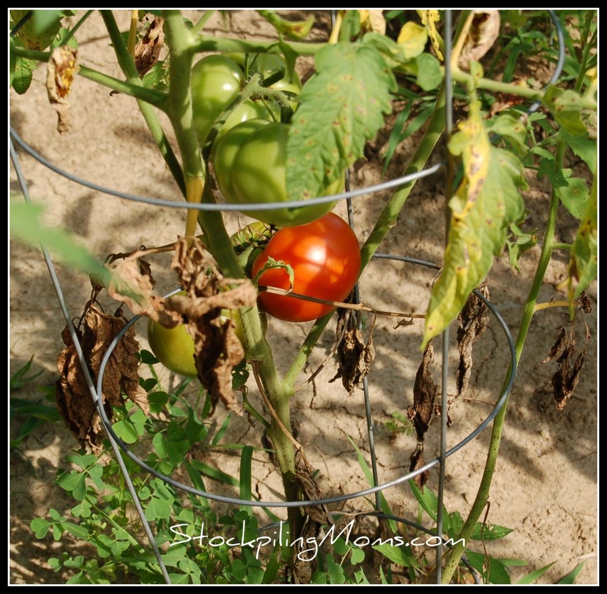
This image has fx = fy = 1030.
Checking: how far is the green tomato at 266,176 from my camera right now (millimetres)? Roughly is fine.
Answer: 568 mm.
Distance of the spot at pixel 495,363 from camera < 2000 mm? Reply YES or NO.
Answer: YES.
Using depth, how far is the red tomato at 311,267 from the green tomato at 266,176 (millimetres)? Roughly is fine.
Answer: 110 mm.
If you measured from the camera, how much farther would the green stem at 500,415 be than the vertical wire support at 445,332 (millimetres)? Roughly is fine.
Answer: 150 mm.
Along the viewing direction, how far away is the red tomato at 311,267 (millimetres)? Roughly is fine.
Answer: 664 mm.
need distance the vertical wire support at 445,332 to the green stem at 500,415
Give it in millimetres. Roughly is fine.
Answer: 174 mm.
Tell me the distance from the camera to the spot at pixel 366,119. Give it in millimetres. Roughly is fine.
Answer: 528 mm.
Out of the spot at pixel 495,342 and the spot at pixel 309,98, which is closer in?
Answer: The spot at pixel 309,98.
